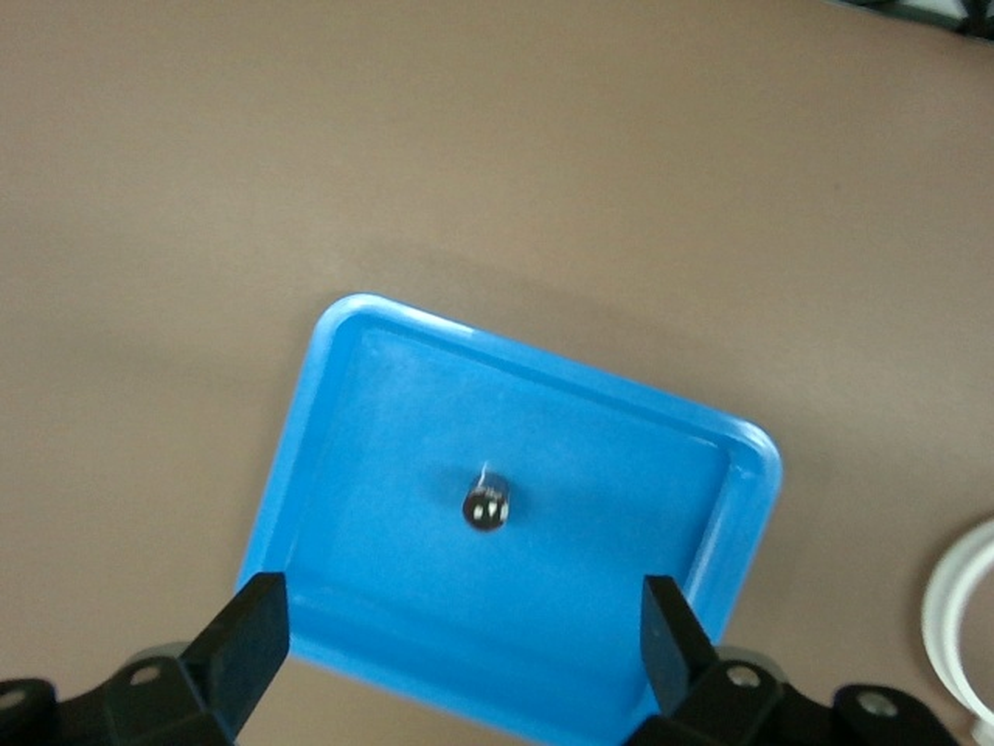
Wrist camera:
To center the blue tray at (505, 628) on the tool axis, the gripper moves 13 millimeters right and 148 millimeters down.
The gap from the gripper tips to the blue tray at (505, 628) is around 311 millimeters.
